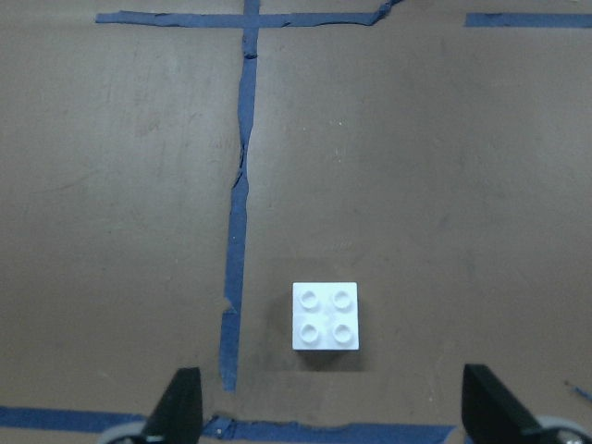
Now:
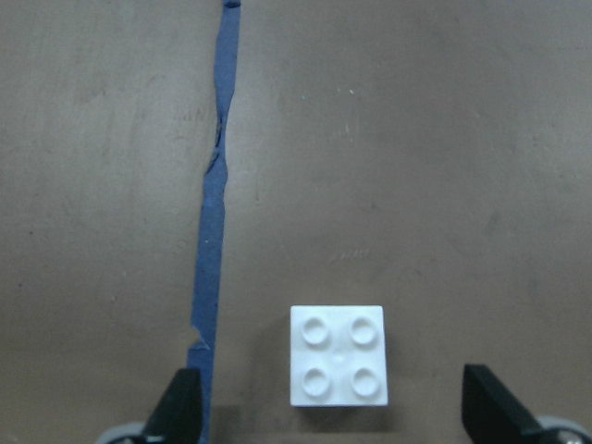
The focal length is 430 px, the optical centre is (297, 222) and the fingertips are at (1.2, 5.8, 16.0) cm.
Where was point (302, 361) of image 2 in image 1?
[300, 319]
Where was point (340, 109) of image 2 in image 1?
[332, 137]
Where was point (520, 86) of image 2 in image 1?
[470, 116]
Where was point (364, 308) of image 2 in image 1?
[344, 284]
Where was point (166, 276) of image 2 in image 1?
[205, 262]
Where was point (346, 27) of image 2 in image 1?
[337, 72]
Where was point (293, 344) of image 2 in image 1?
[294, 309]
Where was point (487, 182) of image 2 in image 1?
[441, 192]
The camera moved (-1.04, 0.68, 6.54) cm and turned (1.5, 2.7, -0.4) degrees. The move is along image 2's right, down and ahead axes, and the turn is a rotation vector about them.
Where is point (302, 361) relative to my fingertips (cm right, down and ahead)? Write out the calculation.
Match in image 1: (300, 319)
Lens distortion: small
Corrected for the turn = (300, 319) rotated by (-1.5, -2.7, 0.4) degrees = (279, 331)
Shift in y = 331 − 361 = -30 px
Pixels from centre = 331 − 222 = 109 px
Depth = (focal length × move down − pixels from centre × move ahead) / shift = (430 × 0.68 − 109 × 6.54) / (-30) = (292.4 − 712.86) / (-30) = -420.46 / (-30) = 14.0 cm
Right of the camera = (x − centre x) × depth / focal length = (302 − 297) × 14.0 / 430 = 0.2 cm
Down from the camera = (y − centre y) × depth / focal length = (361 − 222) × 14.0 / 430 = 4.5 cm
Offset = (right, down, depth) − fingertips = (0.2, 4.5, 14.0) − (1.2, 5.8, 16.0) = (-1.0, -1.3, -2.0) cm
Between the fingers? maybe
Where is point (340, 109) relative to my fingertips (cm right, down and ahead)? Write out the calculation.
Match in image 1: (332, 137)
Lens distortion: small
Corrected for the turn = (332, 137) rotated by (-1.5, -2.7, 0.4) degrees = (312, 149)
Shift in y = 149 − 109 = 40 px
Pixels from centre = 149 − 222 = -73 px
Depth = (focal length × move down − pixels from centre × move ahead) / shift = (430 × 0.68 − (-73) × 6.54) / 40 = (292.4 − (-477.42)) / 40 = 769.82 / 40 = 19.2 cm
Right of the camera = (x − centre x) × depth / focal length = (340 − 297) × 19.2 / 430 = 1.9 cm
Down from the camera = (y − centre y) × depth / focal length = (109 − 222) × 19.2 / 430 = -5.0 cm
Offset = (right, down, depth) − fingertips = (1.9, -5.0, 19.2) − (1.2, 5.8, 16.0) = (0.7, -10.8, 3.2) cm
Between the fingers? no
